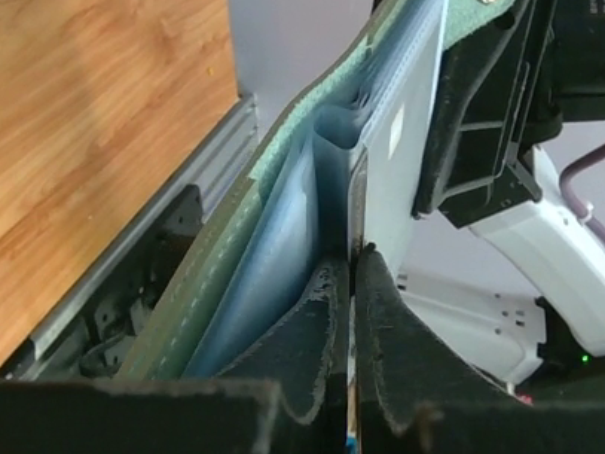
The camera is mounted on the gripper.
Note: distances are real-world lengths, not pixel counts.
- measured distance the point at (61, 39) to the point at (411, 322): 38.6cm
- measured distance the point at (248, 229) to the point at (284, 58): 67.8cm
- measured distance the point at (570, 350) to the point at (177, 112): 39.5cm
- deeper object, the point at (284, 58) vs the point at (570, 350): the point at (284, 58)
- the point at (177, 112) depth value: 59.5cm
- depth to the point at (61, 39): 41.8cm
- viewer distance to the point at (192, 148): 63.2cm
